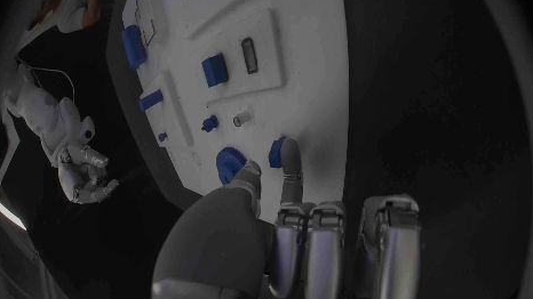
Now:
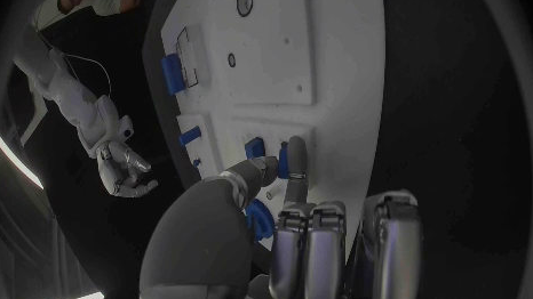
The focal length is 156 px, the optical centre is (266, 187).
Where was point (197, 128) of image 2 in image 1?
[158, 91]
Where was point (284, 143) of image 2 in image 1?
[243, 40]
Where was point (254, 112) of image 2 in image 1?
[211, 33]
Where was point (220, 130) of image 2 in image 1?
[180, 82]
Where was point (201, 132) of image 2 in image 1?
[163, 95]
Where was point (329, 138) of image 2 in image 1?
[291, 13]
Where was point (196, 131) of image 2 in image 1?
[157, 95]
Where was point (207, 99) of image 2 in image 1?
[166, 54]
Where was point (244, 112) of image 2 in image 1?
[201, 41]
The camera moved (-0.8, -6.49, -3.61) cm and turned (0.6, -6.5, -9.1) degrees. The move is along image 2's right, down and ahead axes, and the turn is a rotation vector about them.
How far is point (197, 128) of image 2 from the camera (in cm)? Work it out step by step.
Same point in image 1: (158, 91)
Lens distortion: too large to triangulate
Depth ≈ 25.3 cm
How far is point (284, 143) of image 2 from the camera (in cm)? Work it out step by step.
Same point in image 1: (243, 40)
Lens distortion: too large to triangulate
Depth ≈ 14.6 cm
